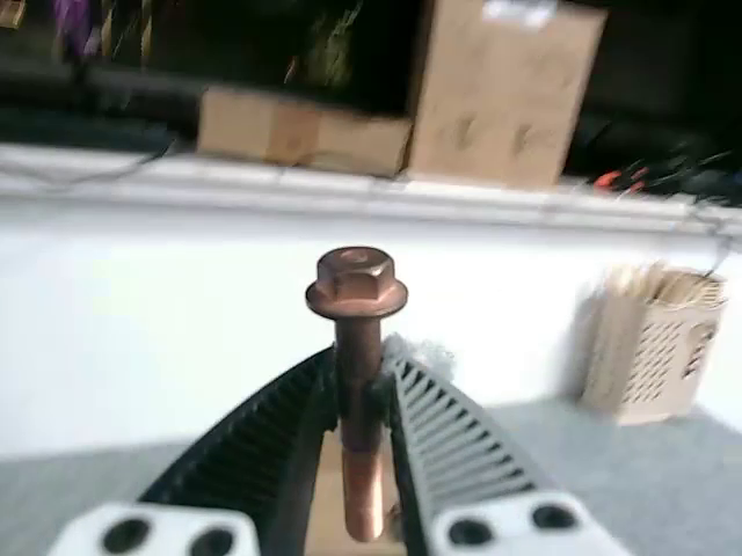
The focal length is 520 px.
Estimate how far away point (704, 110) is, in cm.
67.5
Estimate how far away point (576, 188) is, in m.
0.56
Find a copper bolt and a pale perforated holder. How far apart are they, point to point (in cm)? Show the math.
Copper bolt: at (357, 349), depth ≈ 11.7 cm
Pale perforated holder: at (652, 345), depth ≈ 59.8 cm
Gap in the image plane ≈ 32.9 cm
Depth gap = 59.8 - 11.7 = 48.1 cm
Straight-line distance = sqrt(gap in the image plane^2 + depth gap^2) = sqrt(32.9^2 + 48.1^2) = 58.3 cm
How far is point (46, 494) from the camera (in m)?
0.41
